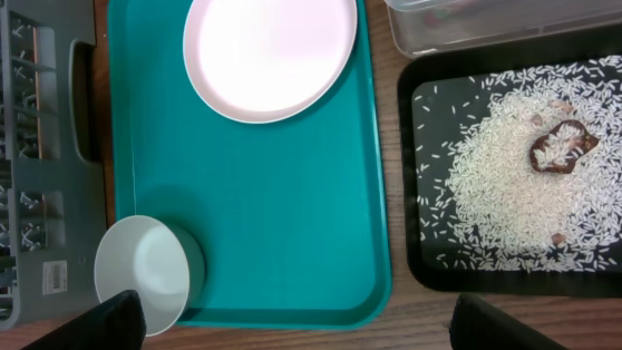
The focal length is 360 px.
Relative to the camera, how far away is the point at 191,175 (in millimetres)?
396

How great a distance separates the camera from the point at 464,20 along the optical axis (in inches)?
10.33

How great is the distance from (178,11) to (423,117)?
0.988ft

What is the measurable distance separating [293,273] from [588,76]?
30.0 centimetres

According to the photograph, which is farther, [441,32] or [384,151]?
[384,151]

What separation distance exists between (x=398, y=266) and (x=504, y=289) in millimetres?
85

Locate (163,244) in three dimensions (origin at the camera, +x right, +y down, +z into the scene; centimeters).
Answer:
(-16.5, 7.8, 39.5)

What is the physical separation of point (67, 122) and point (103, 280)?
0.603 ft

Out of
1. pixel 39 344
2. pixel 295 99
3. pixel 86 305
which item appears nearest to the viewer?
pixel 39 344

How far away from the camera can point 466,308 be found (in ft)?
0.291

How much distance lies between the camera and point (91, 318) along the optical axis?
7.3 cm

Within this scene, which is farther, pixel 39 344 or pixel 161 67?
pixel 161 67

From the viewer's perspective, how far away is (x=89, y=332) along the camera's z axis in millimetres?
70

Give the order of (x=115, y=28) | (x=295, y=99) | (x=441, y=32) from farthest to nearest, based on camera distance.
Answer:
(x=115, y=28) > (x=295, y=99) > (x=441, y=32)

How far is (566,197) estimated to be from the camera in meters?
0.291

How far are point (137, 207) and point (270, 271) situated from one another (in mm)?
180

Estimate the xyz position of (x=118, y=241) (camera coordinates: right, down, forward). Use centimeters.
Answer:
(-20.8, 7.2, 38.0)

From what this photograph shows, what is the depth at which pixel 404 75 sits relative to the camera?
0.332 meters

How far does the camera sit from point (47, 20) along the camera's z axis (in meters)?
0.397

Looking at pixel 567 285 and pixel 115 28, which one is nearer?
pixel 567 285

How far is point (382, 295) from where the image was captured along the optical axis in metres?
0.317

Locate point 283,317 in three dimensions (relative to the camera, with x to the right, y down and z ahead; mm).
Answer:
(-27, 139, 351)

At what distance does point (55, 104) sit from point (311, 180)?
11.77 inches
